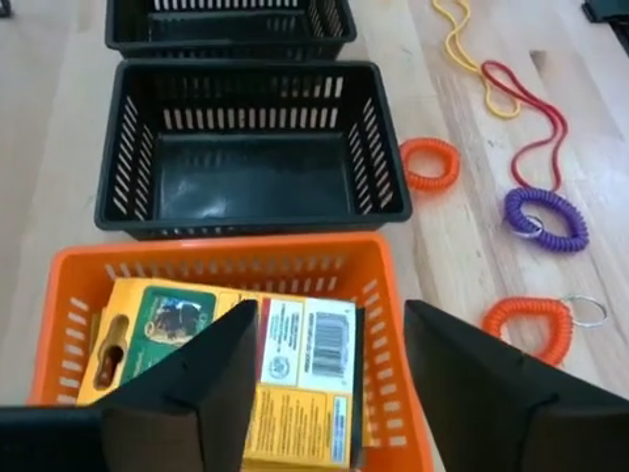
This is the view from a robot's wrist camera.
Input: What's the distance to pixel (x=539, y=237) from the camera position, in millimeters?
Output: 275 millimeters from the camera.
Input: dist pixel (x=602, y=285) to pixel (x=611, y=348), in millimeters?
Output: ~40 millimeters
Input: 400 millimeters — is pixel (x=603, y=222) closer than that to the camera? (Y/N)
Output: Y
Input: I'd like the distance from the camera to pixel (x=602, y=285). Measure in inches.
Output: 10.8 inches or so.
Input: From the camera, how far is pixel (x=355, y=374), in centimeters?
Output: It's about 18.8 centimeters away.
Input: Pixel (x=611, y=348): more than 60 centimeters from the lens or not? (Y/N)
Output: N
